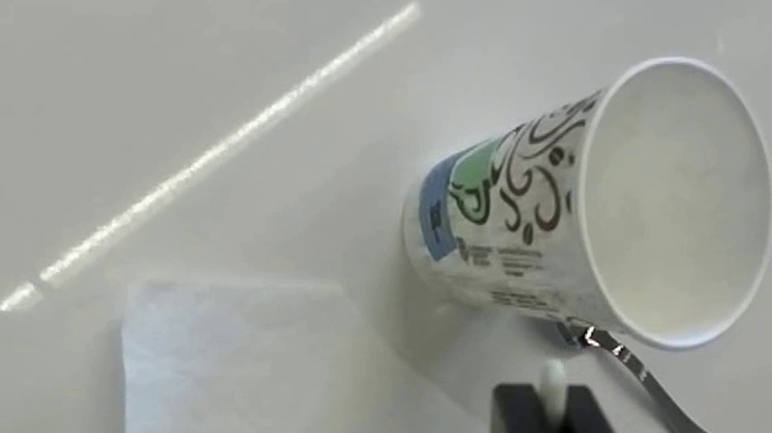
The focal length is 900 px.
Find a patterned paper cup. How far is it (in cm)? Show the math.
Position in the image: (622, 224)
Endpoints: (546, 115), (658, 345)
Size in the image = sqrt((658 - 546)**2 + (345 - 115)**2) = 256 px
Real size ~ 7.9 cm
Depth = focal length * real size / size in the image = 900 * 7.9 / 256 = 27.8 cm
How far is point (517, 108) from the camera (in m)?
0.381
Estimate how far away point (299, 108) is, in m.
0.330
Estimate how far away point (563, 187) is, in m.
0.260
